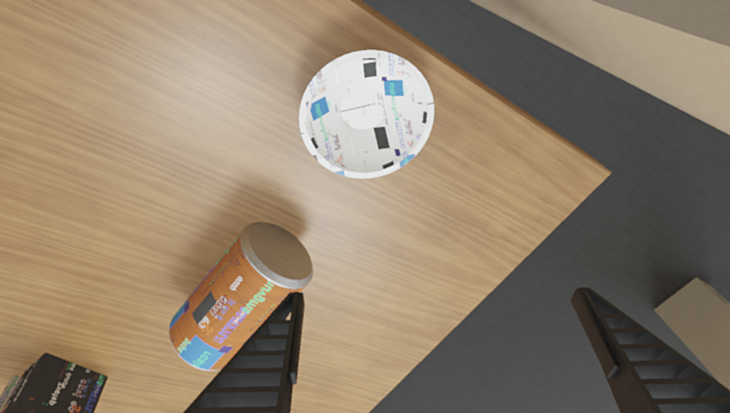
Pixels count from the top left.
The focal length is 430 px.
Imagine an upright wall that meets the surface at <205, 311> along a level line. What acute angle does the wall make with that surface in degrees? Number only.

43

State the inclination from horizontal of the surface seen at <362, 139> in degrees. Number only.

36

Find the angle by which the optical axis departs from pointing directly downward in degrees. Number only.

36

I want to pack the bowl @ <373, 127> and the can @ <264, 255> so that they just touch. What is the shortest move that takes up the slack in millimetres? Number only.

75

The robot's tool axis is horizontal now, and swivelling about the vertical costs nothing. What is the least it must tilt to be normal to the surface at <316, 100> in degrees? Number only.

46

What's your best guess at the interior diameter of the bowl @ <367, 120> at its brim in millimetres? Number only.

83

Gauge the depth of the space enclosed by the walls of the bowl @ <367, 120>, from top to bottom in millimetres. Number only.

21

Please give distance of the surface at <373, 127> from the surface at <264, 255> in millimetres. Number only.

124

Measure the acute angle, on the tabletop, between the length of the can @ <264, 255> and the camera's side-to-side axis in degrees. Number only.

50

